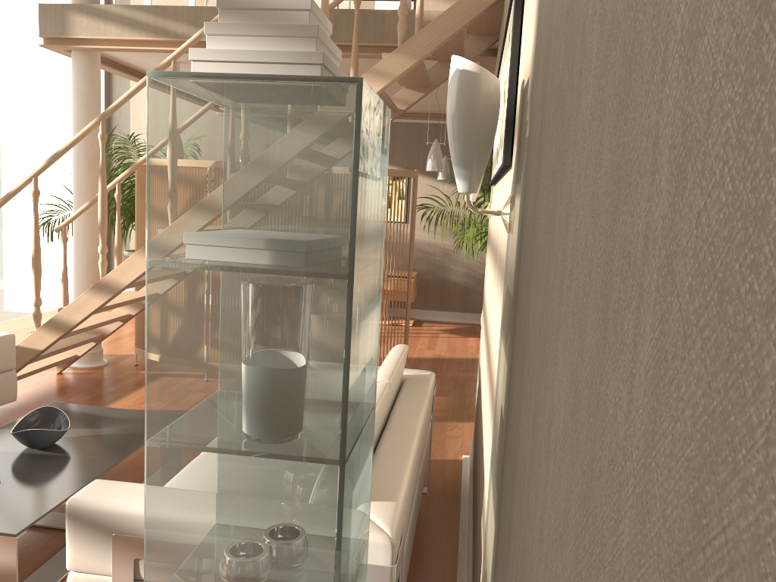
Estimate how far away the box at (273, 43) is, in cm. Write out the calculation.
Opposite edges: (204, 30), (338, 48)
Actual span ≈ 24.7 cm
Span in pixels = √((338 − 204)² + (48 − 30)²) = 135 px
Focal length ≈ 670 px
Distance from the camera = focal length × actual span ÷ span in pixels = 670 × 24.7 ÷ 135 = 122.6 cm
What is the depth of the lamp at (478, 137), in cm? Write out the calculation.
Opposite edges: (468, 59), (482, 215)
Actual span ≈ 32.3 cm
Span in pixels = √((482 − 468)² + (215 − 59)²) = 157 px
Distance from the camera = focal length × actual span ÷ span in pixels = 670 × 32.3 ÷ 157 = 137.8 cm
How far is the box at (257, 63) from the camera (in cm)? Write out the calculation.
Opposite edges: (190, 59), (336, 63)
Actual span ≈ 26.8 cm
Span in pixels = √((336 − 190)² + (63 − 59)²) = 146 px
Distance from the camera = focal length × actual span ÷ span in pixels = 670 × 26.8 ÷ 146 = 123.0 cm
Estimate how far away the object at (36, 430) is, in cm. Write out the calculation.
Opposite edges: (22, 443), (62, 410)
Actual span ≈ 22.3 cm
Span in pixels = √((62 − 22)² + (443 − 410)²) = 52 px
Distance from the camera = focal length × actual span ÷ span in pixels = 670 × 22.3 ÷ 52 = 287.3 cm
